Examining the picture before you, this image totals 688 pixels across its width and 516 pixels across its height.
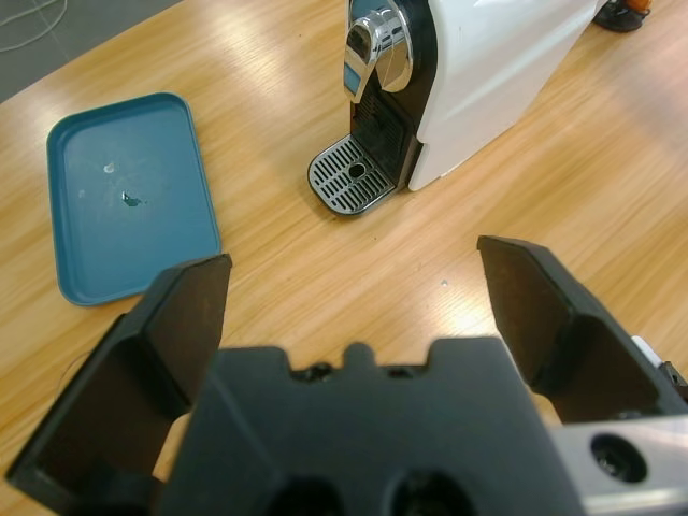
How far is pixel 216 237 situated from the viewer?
35.3 centimetres

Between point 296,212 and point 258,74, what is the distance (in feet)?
0.644

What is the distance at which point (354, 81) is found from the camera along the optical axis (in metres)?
0.228

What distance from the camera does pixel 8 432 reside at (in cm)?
30.7

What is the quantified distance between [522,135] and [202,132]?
39.7 centimetres

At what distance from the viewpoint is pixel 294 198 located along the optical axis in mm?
373

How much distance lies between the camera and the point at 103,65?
403mm

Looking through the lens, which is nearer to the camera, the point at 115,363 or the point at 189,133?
the point at 115,363

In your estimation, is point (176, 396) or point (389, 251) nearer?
point (176, 396)

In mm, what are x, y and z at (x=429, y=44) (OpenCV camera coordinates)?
(48, -143, 193)

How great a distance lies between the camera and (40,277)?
1.121 ft

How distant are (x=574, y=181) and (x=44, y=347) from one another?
24.68 inches

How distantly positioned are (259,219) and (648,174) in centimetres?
48.5

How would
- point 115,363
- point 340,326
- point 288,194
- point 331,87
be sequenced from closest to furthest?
point 115,363 < point 340,326 < point 288,194 < point 331,87

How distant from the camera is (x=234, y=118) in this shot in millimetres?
393

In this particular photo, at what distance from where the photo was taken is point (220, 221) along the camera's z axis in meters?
0.364

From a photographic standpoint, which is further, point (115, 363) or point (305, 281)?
point (305, 281)

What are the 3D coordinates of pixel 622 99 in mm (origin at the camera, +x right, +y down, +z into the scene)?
(365, -241, 418)

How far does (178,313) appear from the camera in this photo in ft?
0.281

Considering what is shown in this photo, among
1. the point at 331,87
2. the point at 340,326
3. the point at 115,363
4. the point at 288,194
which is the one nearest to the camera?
the point at 115,363

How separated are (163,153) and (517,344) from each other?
1.406 feet

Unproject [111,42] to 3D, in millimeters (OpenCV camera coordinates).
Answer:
(-319, -314, 411)

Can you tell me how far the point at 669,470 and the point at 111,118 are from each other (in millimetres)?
531
